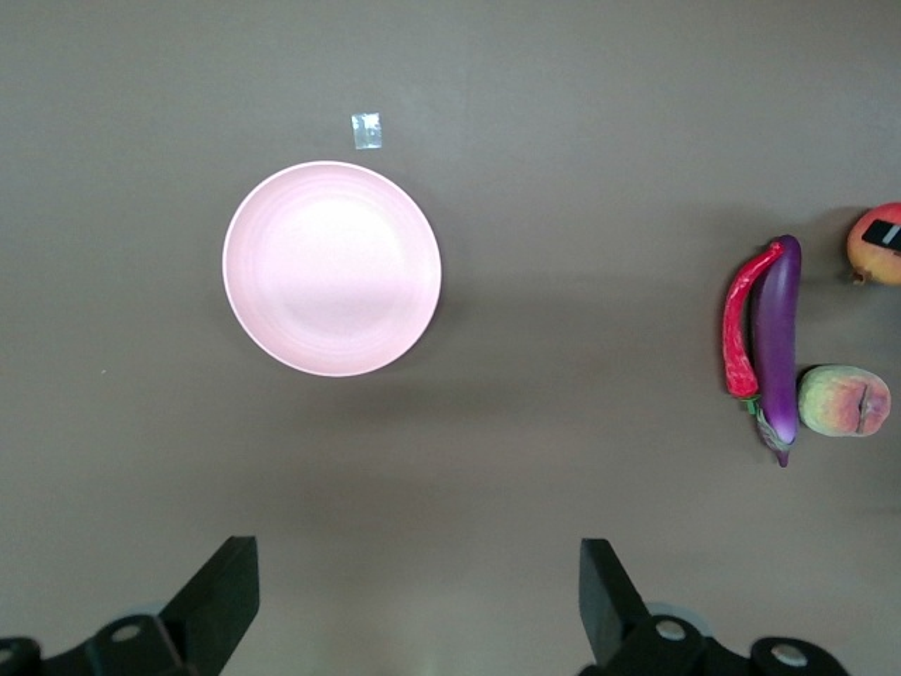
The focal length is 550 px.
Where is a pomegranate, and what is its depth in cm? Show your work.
Pixel: (862, 257)
Edge pixels: (872, 209), (872, 282)
Span in the image = 282 - 209 = 73 px
Physical span: about 7.1 cm
Depth = focal length * physical span / span in the image = 550 * 7.1 / 73 = 53.5 cm
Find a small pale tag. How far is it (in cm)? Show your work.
Pixel: (366, 128)
Edge pixels: (366, 113), (366, 149)
Span in the image = 149 - 113 = 36 px
Physical span: about 3.2 cm
Depth = focal length * physical span / span in the image = 550 * 3.2 / 36 = 48.9 cm
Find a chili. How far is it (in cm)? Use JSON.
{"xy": [738, 330], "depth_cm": 55.1}
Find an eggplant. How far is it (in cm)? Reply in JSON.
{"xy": [776, 338], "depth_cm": 54.0}
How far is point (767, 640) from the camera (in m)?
0.100
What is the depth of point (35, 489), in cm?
56.8
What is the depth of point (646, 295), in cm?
54.9
